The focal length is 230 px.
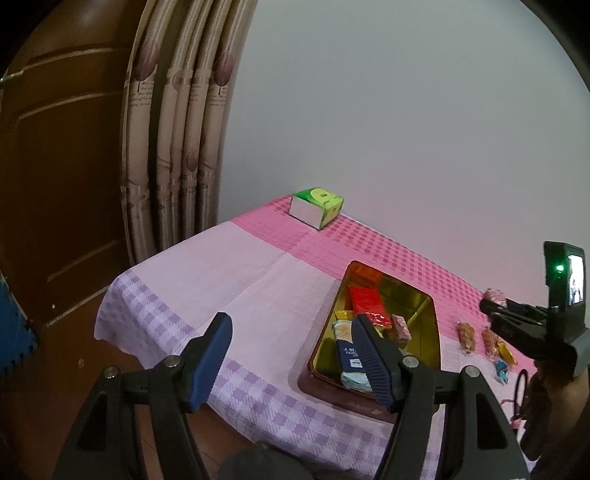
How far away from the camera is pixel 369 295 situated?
36.7 cm

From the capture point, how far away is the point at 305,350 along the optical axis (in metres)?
0.283

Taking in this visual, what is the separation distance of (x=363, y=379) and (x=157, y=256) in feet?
1.191

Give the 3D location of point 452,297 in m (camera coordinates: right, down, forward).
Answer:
(0.413, 0.109, 0.465)

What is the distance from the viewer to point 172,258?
355 mm

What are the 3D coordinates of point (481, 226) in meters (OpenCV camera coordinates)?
(0.539, -0.081, 0.471)

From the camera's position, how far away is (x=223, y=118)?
741mm

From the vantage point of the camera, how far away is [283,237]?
0.491 meters

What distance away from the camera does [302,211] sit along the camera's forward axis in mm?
559

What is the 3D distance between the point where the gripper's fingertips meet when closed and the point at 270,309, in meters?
0.203

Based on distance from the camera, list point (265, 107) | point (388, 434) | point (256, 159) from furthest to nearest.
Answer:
point (256, 159) > point (265, 107) > point (388, 434)

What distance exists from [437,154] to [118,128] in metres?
1.027

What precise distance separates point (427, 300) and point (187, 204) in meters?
0.866

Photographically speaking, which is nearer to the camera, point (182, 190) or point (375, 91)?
point (375, 91)

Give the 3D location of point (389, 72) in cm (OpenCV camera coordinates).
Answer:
(26.8, -49.6, 42.5)

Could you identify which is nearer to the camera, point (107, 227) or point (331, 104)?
point (331, 104)

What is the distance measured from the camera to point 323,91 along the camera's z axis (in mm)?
543

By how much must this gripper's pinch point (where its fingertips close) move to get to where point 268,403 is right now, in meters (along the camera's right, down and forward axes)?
(-0.024, 0.129, 0.080)

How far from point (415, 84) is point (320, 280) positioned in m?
0.570

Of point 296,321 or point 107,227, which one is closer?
point 296,321

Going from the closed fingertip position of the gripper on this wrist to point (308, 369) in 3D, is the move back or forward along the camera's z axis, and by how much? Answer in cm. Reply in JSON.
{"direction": "forward", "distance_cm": 8.6}

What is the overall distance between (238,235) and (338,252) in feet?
0.721

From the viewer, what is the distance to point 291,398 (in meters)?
0.222

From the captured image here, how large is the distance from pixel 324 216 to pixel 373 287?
8.61 inches

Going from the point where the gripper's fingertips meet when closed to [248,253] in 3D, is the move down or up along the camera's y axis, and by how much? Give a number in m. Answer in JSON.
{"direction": "up", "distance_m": 0.038}

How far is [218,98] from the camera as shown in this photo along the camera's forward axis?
658 mm

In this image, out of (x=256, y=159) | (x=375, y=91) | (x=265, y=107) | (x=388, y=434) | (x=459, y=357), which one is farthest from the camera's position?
(x=256, y=159)
